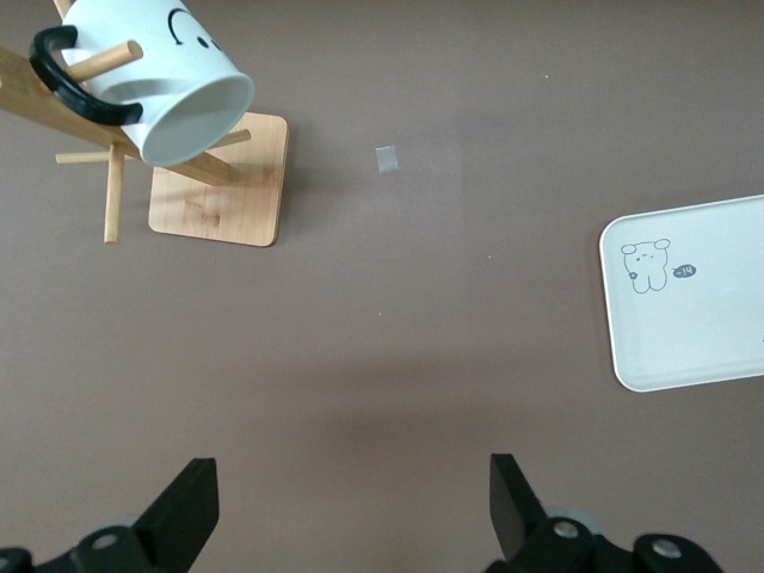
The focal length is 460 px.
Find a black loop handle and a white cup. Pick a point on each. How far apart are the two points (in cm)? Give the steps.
Black loop handle: pixel (49, 41), depth: about 24.2 cm
White cup: pixel (179, 98), depth: about 26.3 cm
Difference across the image: about 6.2 cm
Depth difference = 26.3 - 24.2 = 2.1 cm
Total distance = sqrt(difference across the image^2 + depth difference^2) = sqrt(6.2^2 + 2.1^2) = 6.5 cm
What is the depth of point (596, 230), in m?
0.566
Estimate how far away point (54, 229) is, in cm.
58.9
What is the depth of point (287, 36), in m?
0.561
